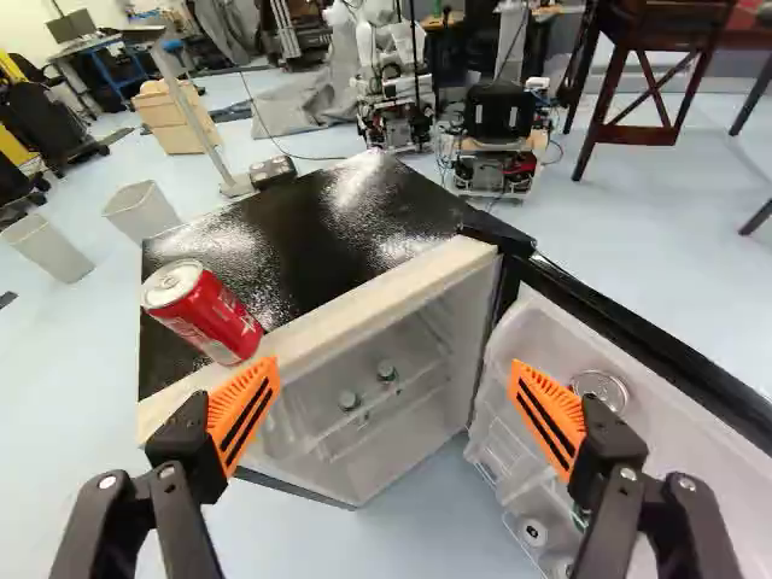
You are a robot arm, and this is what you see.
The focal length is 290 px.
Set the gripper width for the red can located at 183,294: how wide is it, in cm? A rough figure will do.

~6cm

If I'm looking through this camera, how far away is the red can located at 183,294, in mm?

~228mm

